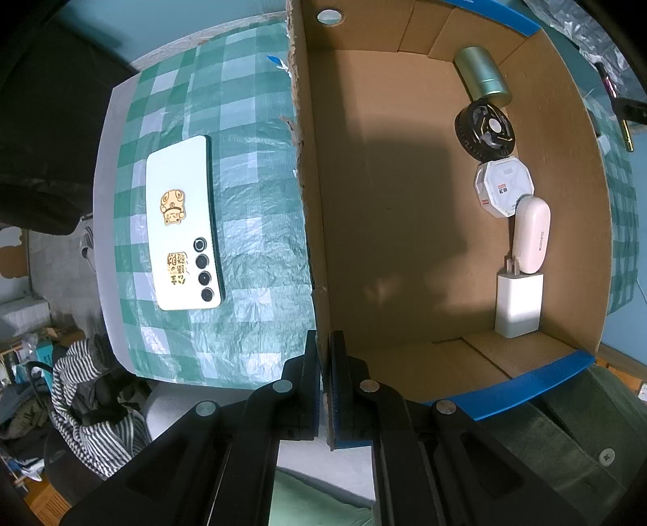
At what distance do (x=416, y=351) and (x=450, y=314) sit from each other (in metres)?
0.050

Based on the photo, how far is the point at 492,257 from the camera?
19.8cm

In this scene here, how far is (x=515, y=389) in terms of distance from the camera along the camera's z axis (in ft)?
0.349

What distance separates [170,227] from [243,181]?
82mm

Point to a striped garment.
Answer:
[116,441]

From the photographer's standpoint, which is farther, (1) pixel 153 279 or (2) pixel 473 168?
(1) pixel 153 279

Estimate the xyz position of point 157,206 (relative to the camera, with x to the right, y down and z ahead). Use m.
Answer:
(-0.159, -0.063, 0.195)

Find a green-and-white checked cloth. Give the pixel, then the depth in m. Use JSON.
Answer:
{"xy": [251, 227], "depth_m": 0.201}

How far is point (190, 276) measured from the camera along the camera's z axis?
20.3cm

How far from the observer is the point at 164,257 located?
0.202 meters

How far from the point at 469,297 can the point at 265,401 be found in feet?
0.678

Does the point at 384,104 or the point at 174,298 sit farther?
the point at 174,298

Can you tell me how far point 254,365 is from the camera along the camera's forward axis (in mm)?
217

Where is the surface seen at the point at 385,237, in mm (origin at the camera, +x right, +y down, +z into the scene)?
(52, -28, 199)

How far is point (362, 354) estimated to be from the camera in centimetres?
20.3

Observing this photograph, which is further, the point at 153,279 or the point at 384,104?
the point at 153,279

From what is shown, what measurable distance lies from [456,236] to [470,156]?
81 mm

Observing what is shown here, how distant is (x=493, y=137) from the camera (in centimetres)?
15.5

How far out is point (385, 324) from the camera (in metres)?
0.208
